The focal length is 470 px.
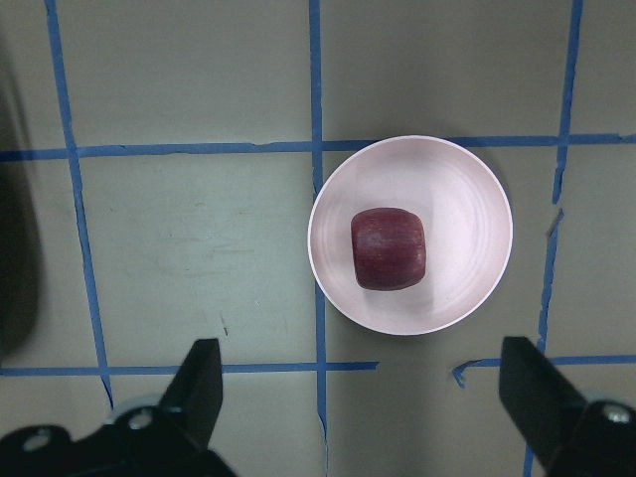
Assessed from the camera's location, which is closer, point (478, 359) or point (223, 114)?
point (223, 114)

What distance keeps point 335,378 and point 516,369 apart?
402mm

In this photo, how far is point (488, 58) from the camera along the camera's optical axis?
0.432 metres

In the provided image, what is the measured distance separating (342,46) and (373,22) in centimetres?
3.5

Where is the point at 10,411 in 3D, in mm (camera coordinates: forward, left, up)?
(523, 357, -198)

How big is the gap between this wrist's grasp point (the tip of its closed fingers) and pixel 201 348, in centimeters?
5.4

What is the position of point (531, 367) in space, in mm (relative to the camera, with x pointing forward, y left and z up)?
(122, -54, -34)

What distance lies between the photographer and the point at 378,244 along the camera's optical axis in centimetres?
39.7

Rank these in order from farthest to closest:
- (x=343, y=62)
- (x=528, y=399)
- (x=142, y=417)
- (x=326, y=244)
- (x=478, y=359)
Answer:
(x=478, y=359), (x=326, y=244), (x=343, y=62), (x=528, y=399), (x=142, y=417)

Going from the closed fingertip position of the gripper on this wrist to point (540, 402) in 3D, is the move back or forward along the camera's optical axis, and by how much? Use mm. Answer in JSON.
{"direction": "back", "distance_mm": 44}

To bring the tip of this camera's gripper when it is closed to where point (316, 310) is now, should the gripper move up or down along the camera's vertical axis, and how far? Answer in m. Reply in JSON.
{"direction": "down", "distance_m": 0.040}

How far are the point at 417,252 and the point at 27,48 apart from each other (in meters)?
0.404

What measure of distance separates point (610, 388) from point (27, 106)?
67.3 cm

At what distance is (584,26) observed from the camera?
42.5 cm

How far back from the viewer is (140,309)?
1.618 ft

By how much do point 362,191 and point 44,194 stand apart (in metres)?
0.316

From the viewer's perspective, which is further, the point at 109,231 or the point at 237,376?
the point at 237,376

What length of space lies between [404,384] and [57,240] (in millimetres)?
398

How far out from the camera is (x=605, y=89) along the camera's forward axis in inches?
17.28

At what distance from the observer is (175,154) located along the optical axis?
17.87 inches

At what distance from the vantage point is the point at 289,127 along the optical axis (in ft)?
1.470

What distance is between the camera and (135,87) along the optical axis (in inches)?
17.26

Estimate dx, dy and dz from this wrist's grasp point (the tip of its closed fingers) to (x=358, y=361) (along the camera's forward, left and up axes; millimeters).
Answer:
(349, -24, -98)

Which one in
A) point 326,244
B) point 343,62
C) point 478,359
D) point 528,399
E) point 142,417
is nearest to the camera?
point 142,417

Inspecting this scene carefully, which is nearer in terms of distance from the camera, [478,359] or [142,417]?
[142,417]

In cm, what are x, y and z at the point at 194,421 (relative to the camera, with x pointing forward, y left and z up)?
(11.7, 3.3, -4.7)

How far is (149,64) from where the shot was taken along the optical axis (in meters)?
0.433
